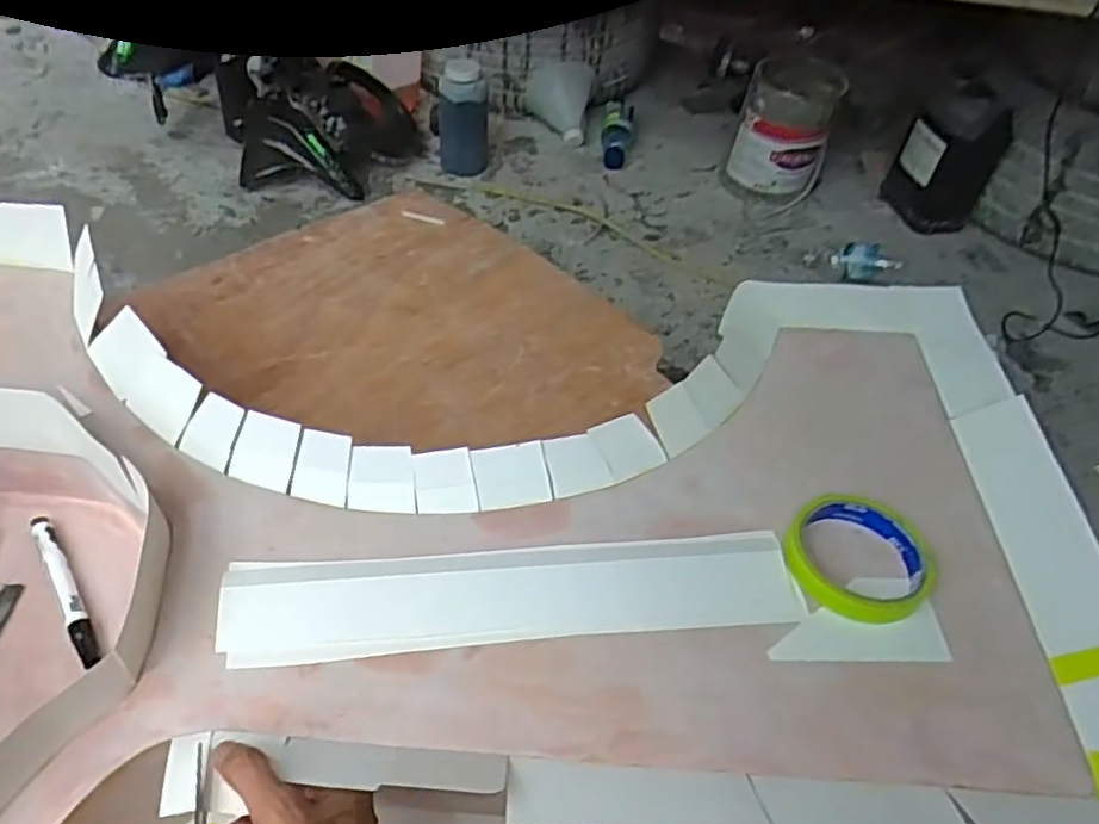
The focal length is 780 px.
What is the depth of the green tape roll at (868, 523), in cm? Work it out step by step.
Edge pixels: (783, 556), (932, 557)
Real size across the view ≈ 9.7 cm
Size in the image = √((932 - 783)² + (557 - 556)²) = 149 px
Depth = focal length · real size / size in the image = 780 · 9.7 / 149 = 50.8 cm
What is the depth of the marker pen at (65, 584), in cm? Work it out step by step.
Edge pixels: (39, 516), (94, 666)
Real size across the view ≈ 11.8 cm
Size in the image = √((94 - 39)² + (666 - 516)²) = 160 px
Depth = focal length · real size / size in the image = 780 · 11.8 / 160 = 57.5 cm
